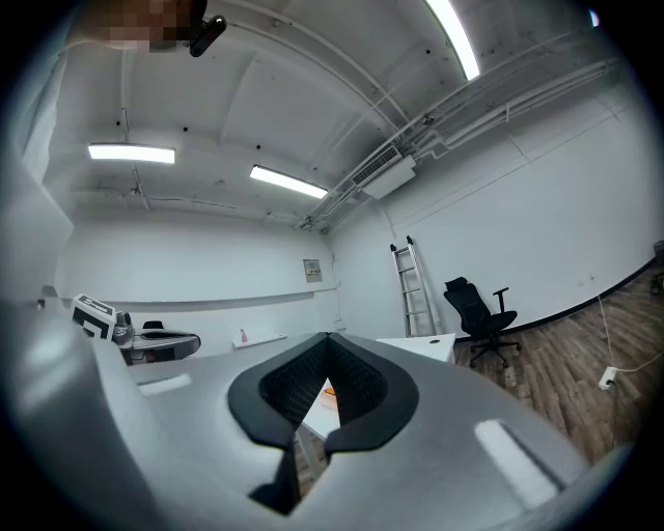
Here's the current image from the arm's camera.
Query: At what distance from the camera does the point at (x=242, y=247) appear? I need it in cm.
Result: 248.8 centimetres
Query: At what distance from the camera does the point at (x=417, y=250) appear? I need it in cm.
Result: 229.7 centimetres
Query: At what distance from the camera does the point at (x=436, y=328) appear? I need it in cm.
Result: 200.1 centimetres
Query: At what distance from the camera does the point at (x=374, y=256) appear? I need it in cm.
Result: 288.8 centimetres
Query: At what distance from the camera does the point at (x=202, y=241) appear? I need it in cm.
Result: 208.3 centimetres
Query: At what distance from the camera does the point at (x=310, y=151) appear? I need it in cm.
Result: 204.9 centimetres
